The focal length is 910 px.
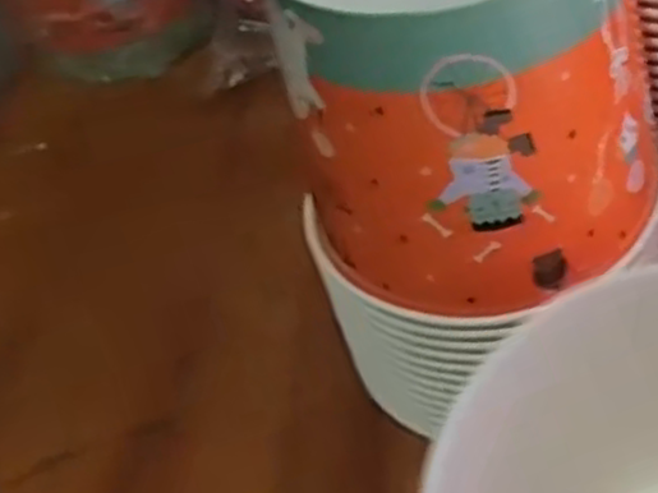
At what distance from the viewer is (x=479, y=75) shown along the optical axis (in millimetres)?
288

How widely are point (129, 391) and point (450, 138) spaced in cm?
29.2

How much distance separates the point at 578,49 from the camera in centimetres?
29.3

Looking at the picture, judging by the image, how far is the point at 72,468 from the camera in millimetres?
497

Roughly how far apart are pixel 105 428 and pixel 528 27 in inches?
12.93

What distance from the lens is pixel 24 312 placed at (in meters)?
0.584

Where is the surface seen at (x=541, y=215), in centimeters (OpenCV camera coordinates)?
(7.8, -1.1, 32.5)

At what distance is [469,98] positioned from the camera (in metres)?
0.292

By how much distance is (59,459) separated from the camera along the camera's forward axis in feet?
1.646

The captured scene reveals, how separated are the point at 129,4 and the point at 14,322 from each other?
23.5cm

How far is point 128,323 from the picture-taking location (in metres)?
0.580

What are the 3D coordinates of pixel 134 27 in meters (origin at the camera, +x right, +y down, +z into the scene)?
(-0.134, -0.158, 0.681)

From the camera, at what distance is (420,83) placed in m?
0.292

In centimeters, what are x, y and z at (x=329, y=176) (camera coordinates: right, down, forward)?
(0.1, -2.7, 34.8)

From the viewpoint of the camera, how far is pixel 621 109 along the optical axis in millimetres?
321

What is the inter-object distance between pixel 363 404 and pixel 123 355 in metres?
0.157
